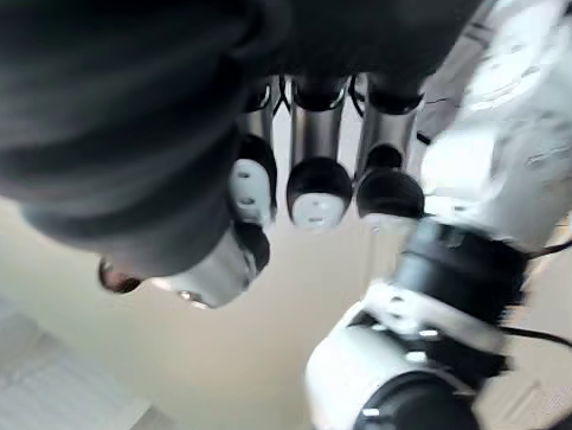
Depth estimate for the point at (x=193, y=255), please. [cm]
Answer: 10.2 centimeters
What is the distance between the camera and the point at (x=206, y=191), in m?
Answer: 0.088 meters
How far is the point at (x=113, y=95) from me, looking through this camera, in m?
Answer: 0.059 meters
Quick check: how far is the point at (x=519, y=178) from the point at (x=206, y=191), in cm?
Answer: 24.5 centimeters
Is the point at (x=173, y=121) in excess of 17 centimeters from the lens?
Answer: no
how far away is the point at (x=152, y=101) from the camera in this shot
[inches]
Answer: 3.0 inches
